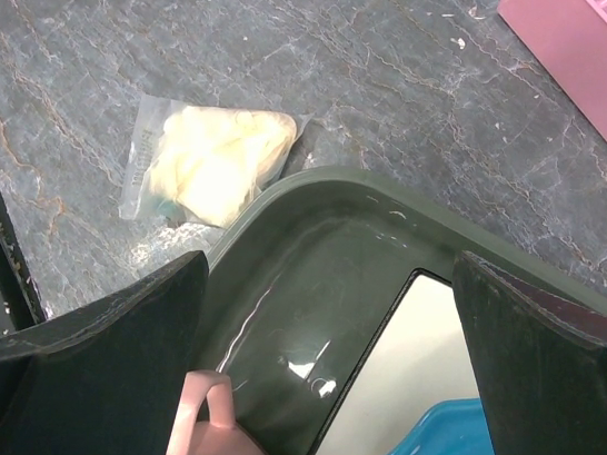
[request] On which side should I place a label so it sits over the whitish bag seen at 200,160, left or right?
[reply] Left
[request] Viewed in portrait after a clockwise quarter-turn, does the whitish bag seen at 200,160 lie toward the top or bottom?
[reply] Top
